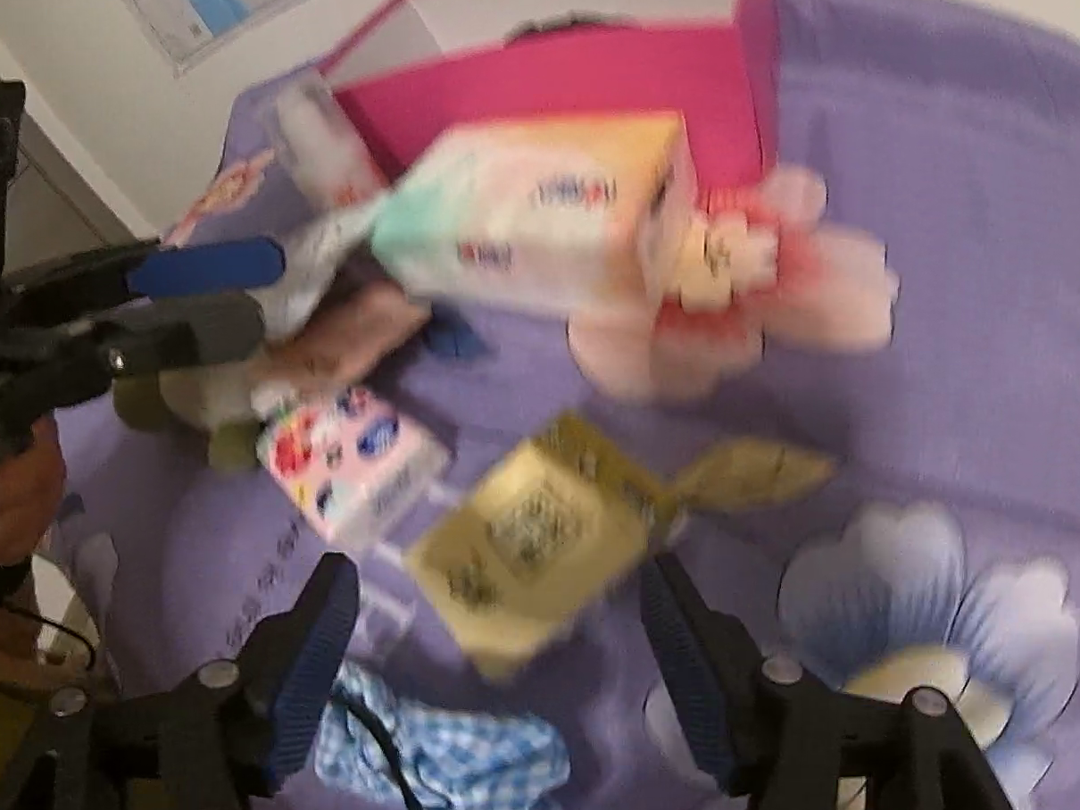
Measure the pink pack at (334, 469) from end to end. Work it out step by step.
Real size ≈ 5.3 cm
Edge pixels: (295, 507), (395, 412)
Apparent size = sqrt((395 - 295)^2 + (507 - 412)^2) = 138 px
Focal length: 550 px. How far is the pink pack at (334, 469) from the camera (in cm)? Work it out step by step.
Distance = focal length * real size / apparent size = 550 * 5.3 / 138 = 21.1 cm
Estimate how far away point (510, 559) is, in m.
0.16
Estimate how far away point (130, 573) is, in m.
0.26
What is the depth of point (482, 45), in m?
0.38
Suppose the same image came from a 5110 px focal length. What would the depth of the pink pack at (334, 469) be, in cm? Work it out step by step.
Distance = focal length * real size / apparent size = 5110 * 5.3 / 138 = 196.3 cm
